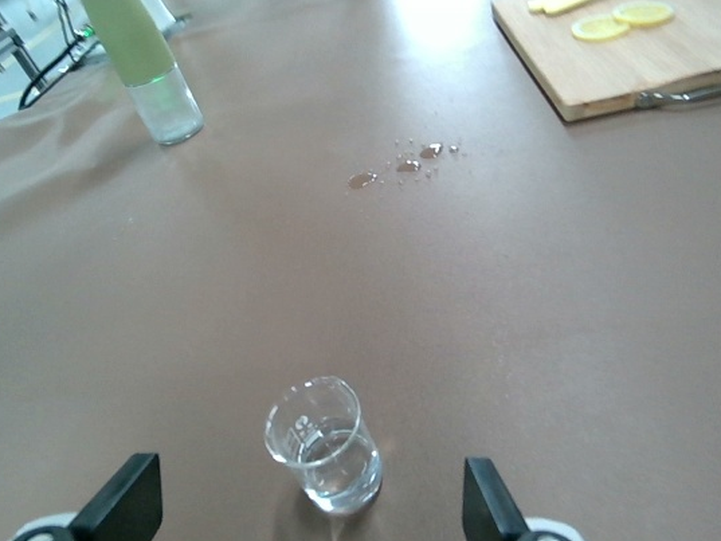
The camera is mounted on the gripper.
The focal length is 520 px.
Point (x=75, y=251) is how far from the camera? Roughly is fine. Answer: Roughly 534 mm from the viewpoint.
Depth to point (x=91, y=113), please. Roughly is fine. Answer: Roughly 845 mm.
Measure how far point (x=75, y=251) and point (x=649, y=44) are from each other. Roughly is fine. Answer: Around 618 mm, point to point.
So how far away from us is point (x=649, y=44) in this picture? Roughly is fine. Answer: Its depth is about 519 mm.
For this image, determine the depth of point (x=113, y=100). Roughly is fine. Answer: I'd estimate 872 mm.
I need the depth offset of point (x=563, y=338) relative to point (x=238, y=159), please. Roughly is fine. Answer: Roughly -281 mm.
